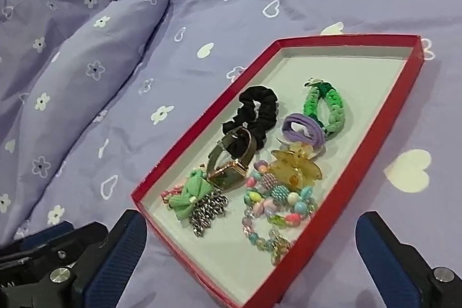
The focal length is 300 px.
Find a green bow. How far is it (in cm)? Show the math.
Pixel: (198, 187)
Edges: (175, 212), (203, 178)
Size in pixels = sqrt((203 - 175)^2 + (212 - 178)^2) = 44 px
Real size: about 4.3 cm
Depth = focal length * real size / size in pixels = 300 * 4.3 / 44 = 29.3 cm
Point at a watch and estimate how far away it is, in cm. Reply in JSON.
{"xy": [232, 171], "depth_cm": 26.9}
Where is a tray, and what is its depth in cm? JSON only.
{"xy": [373, 71], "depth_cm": 29.5}
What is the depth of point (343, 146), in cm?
24.5
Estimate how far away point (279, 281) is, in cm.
16.8
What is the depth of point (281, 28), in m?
0.450
